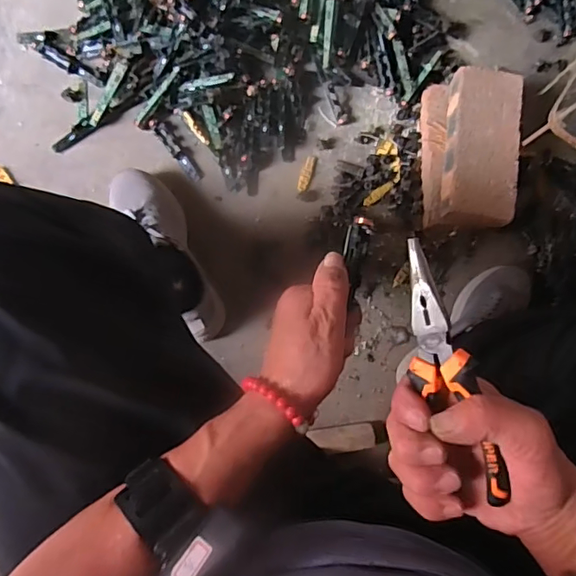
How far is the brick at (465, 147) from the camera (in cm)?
81.4
